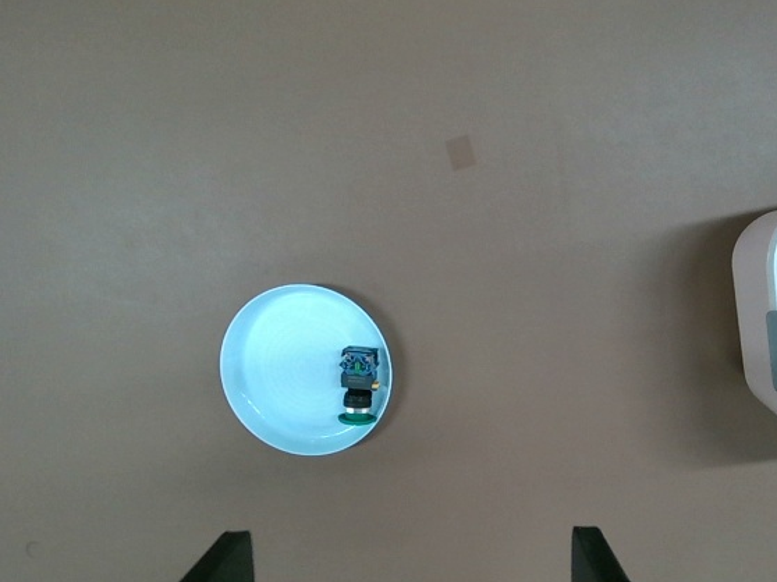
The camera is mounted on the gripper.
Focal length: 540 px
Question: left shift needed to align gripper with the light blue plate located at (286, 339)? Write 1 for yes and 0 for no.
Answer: 1

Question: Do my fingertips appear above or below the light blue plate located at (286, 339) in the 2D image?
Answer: below

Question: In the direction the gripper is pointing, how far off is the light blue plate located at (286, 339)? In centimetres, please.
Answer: 41.6 centimetres

